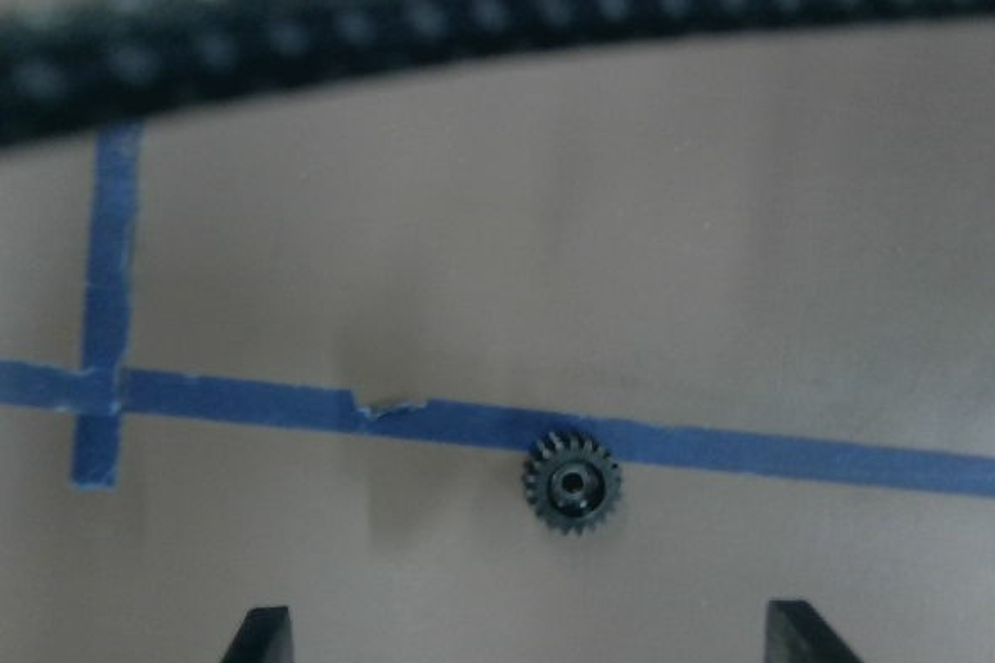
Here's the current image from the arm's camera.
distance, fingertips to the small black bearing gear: 0.03 m.
